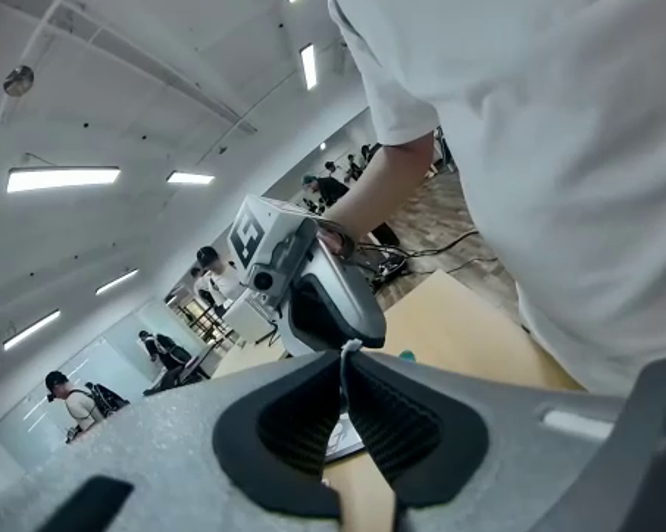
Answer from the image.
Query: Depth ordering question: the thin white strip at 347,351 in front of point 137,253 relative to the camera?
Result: yep
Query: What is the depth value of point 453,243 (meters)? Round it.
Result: 2.04 m
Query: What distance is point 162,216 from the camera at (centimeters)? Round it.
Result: 437 cm
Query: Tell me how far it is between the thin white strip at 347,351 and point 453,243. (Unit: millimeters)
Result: 2291 mm
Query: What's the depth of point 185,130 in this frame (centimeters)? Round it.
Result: 295 cm
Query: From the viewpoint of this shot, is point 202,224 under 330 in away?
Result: yep
